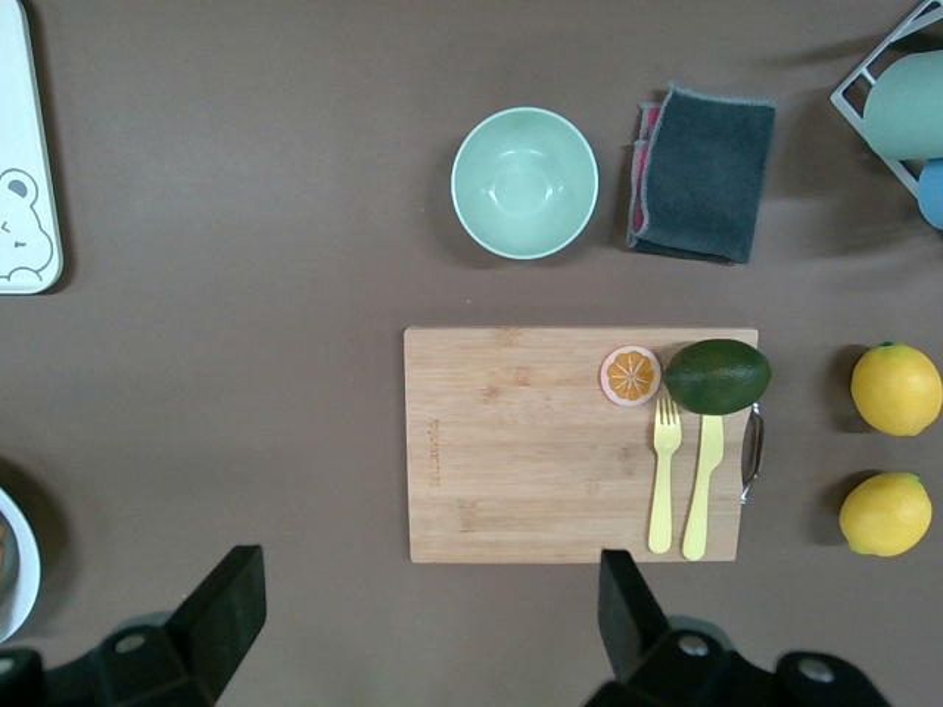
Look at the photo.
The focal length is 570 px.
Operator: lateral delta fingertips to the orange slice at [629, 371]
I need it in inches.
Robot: Right: 6.2in.
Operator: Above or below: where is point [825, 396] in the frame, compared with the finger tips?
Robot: Above.
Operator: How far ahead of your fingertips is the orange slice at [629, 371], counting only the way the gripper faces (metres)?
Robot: 0.367m.
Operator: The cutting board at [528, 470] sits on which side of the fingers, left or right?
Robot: Right.
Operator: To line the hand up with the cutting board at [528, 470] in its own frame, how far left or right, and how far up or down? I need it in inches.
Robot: Right: 2.6in, down: 3.8in.
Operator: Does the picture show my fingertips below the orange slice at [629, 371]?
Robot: Yes.
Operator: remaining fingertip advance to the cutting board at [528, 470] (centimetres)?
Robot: 38.0cm.
